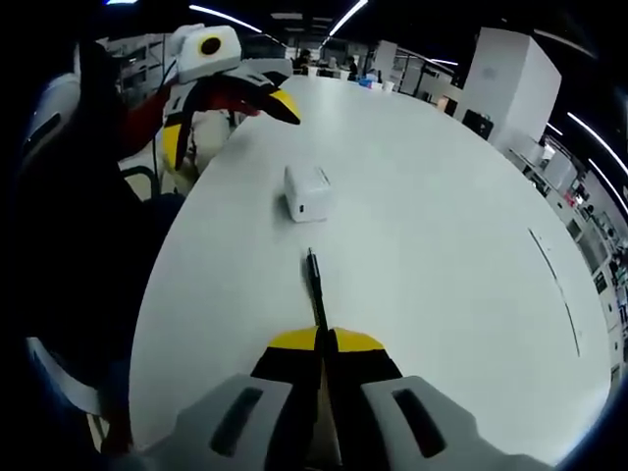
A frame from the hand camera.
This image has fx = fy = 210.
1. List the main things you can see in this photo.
A white table, a black pen, a small white block-shaped object, two grippers with yellow-tipped fingers, and an office-like room with ceiling lights.
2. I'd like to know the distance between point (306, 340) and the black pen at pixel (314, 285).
48 millimeters.
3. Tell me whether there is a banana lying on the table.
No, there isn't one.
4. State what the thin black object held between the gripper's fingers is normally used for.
Writing or drawing.
